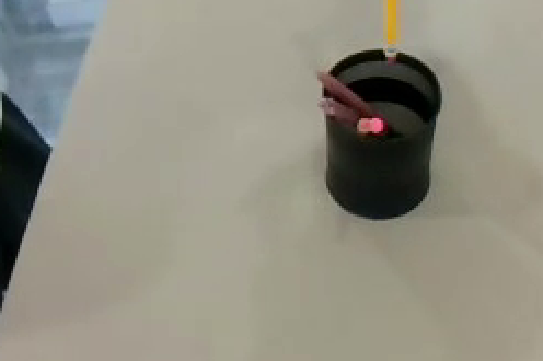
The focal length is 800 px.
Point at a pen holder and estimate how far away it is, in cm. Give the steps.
Pixel: (377, 173)
Endpoints: (374, 218), (389, 59)
Size in the image = √((389 − 374)² + (218 − 59)²) = 160 px
Physical size ≈ 11.8 cm
Depth = focal length × physical size ÷ size in the image = 800 × 11.8 ÷ 160 = 59.0 cm
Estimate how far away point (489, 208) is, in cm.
59.6
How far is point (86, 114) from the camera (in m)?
0.667
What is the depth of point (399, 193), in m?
0.569
